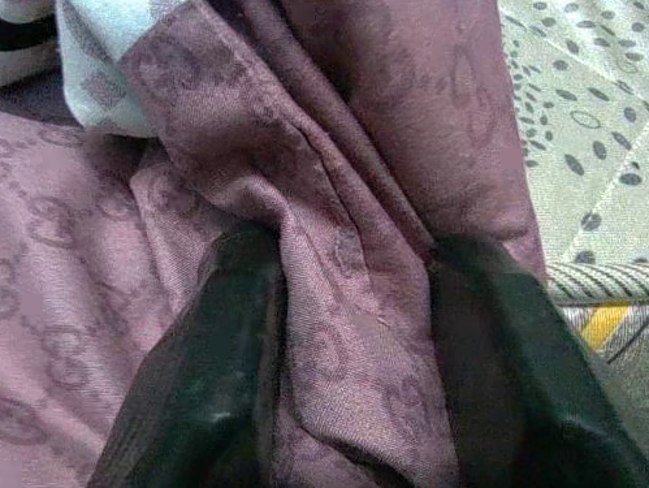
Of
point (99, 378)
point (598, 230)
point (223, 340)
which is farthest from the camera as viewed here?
point (598, 230)

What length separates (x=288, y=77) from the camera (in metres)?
0.084

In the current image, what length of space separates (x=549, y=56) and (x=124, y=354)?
0.588ft

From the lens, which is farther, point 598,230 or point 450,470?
point 598,230

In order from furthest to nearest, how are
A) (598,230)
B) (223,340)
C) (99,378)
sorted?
1. (598,230)
2. (99,378)
3. (223,340)

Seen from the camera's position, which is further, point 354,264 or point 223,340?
point 354,264

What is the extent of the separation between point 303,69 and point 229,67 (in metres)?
0.013

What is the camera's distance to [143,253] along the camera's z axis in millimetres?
100

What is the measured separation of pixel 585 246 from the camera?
14.5 cm

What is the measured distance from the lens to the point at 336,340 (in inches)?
3.25

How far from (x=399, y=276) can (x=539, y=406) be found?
0.039 metres

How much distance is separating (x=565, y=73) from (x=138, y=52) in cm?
16.5

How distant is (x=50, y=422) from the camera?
0.080 metres

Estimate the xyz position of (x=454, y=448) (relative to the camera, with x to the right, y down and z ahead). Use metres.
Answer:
(0.020, 0.031, 0.082)

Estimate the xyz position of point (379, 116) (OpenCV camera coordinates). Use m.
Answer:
(0.009, -0.021, 0.087)

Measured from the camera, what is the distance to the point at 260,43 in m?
0.082

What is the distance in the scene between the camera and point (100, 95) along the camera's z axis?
82mm

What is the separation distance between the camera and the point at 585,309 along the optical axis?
0.133 metres

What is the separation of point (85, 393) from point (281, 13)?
2.62 inches

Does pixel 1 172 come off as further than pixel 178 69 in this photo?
Yes

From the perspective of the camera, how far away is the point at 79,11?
0.075m

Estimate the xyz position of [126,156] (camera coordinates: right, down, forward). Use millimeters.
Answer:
(-40, -18, 106)

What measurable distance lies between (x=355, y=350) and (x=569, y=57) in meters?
0.166
